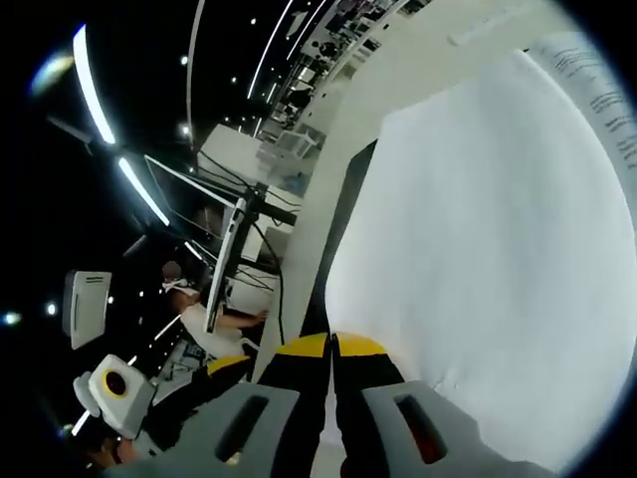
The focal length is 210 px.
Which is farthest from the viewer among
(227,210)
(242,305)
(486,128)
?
(242,305)

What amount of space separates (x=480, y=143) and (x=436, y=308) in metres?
0.111

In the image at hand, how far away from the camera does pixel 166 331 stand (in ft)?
12.619

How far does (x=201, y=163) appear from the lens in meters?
3.776

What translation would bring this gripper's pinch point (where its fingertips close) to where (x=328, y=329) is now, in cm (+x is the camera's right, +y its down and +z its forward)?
(-0.1, 2.0, 6.5)

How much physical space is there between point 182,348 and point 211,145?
4861 mm

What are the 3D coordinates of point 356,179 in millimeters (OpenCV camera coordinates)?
(40, -84, 265)

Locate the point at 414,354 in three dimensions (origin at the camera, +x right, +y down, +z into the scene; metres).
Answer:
(0.050, 0.063, 0.101)

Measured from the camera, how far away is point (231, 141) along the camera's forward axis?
3.808 metres

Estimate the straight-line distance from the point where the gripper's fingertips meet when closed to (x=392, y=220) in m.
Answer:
0.102

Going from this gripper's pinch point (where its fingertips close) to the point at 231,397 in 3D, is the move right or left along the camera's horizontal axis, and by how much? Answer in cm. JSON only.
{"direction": "left", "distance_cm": 3.5}

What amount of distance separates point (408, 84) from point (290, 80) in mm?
5036

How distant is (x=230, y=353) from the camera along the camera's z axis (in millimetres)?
1169

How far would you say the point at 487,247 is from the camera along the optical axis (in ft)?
0.277

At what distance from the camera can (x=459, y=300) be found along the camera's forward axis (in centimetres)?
9.0

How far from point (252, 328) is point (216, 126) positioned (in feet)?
14.685

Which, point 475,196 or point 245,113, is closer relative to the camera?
point 475,196

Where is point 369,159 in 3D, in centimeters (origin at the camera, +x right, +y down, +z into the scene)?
(5.6, -10.8, 25.3)

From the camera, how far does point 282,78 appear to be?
3.743 meters

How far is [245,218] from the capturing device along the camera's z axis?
0.406 meters

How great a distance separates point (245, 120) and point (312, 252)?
197.50 inches

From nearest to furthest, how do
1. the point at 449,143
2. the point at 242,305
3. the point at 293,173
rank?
the point at 449,143 < the point at 242,305 < the point at 293,173

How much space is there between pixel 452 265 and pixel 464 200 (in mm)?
41

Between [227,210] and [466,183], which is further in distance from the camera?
[227,210]

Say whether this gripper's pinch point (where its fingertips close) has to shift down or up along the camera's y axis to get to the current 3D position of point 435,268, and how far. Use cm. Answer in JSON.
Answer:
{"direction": "up", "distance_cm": 4.7}

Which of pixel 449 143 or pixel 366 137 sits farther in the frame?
pixel 366 137

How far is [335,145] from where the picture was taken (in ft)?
1.422
